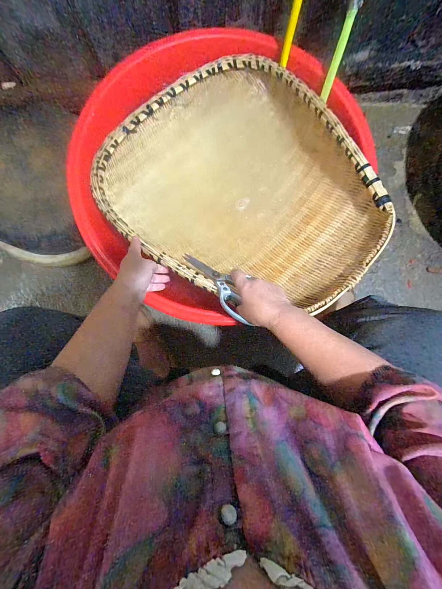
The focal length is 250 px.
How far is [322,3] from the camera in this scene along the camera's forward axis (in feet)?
1.906

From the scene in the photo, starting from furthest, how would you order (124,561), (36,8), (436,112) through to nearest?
(436,112) → (36,8) → (124,561)

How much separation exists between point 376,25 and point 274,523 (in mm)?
1036

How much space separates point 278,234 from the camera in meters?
0.669

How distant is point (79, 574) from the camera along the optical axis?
0.423 ft

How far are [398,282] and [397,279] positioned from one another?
0.010 metres

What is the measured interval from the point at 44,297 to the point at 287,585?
2.928 feet

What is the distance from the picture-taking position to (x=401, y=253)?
0.851 m

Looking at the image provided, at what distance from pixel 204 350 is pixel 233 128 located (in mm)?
666

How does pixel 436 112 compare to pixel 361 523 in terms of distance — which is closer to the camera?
pixel 361 523

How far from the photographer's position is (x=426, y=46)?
71.7 centimetres

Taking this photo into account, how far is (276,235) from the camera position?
26.39 inches

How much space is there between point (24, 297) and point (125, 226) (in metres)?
0.494

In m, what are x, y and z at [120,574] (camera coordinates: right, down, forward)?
(-0.051, 0.140, 0.127)

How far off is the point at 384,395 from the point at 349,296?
0.523 m

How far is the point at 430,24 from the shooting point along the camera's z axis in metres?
0.670

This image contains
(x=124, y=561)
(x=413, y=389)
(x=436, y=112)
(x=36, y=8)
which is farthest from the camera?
(x=436, y=112)

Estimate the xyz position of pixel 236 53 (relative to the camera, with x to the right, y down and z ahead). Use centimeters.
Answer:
(3.9, -60.8, 63.9)

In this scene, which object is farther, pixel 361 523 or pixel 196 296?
pixel 196 296

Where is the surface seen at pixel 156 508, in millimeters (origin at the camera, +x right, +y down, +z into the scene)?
(-40, 132, 156)

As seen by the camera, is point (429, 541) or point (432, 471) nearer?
point (429, 541)

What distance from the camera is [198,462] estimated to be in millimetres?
193

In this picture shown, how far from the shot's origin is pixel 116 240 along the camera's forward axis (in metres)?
0.625
